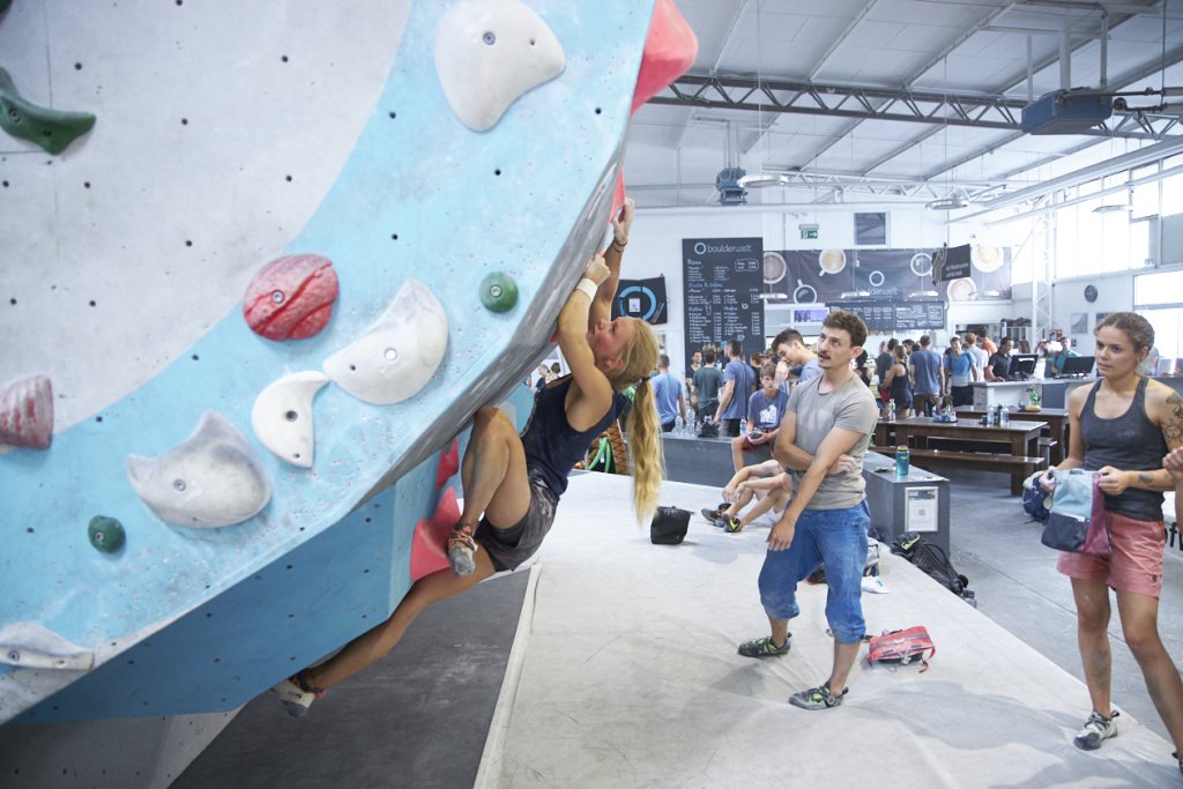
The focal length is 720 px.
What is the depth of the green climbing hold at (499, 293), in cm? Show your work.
Opposite edges: (499, 271), (499, 314)
Physical size ≈ 9.3 cm
Size in pixels = 314 - 271 = 43 px
Distance from the camera = focal length × physical size / size in pixels = 720 × 9.3 / 43 = 155.7 cm
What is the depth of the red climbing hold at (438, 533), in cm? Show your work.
Opposite edges: (443, 490), (425, 576)
Physical size ≈ 27.2 cm
Size in pixels = √((443 - 425)² + (576 - 490)²) = 88 px
Distance from the camera = focal length × physical size / size in pixels = 720 × 27.2 / 88 = 222.5 cm
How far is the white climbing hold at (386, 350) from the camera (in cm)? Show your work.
Opposite edges: (348, 394), (441, 303)
Physical size ≈ 28.2 cm
Size in pixels = √((441 - 348)² + (394 - 303)²) = 130 px
Distance from the camera = focal length × physical size / size in pixels = 720 × 28.2 / 130 = 156.2 cm
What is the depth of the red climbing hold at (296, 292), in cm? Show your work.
Opposite edges: (243, 296), (338, 296)
Physical size ≈ 20.4 cm
Size in pixels = 338 - 243 = 95 px
Distance from the camera = focal length × physical size / size in pixels = 720 × 20.4 / 95 = 154.6 cm
